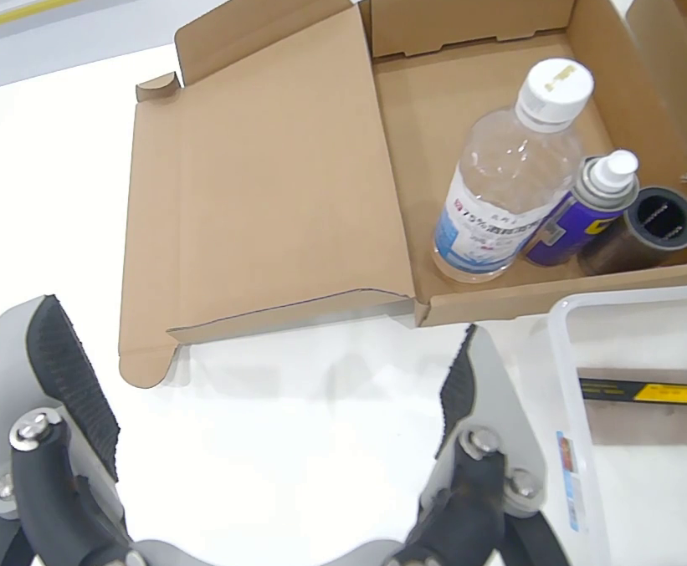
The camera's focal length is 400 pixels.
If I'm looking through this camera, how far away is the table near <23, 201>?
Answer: Approx. 42.5cm.
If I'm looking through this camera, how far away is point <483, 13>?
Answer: Approx. 43.0cm.
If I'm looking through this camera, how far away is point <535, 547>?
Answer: Approx. 8.1cm.
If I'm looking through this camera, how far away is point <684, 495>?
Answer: Approx. 30.3cm.
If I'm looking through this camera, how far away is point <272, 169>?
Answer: Approx. 37.3cm.
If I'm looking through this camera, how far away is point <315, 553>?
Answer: Approx. 29.6cm.
